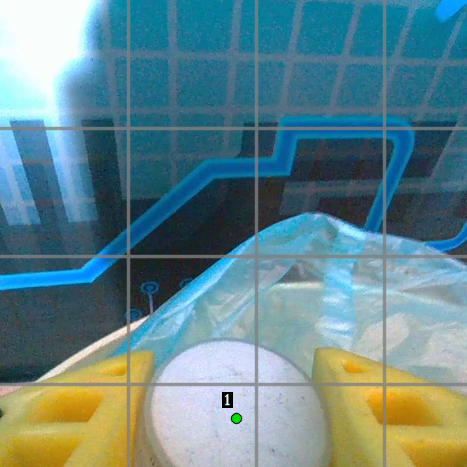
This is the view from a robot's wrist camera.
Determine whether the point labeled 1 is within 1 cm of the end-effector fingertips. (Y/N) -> N.
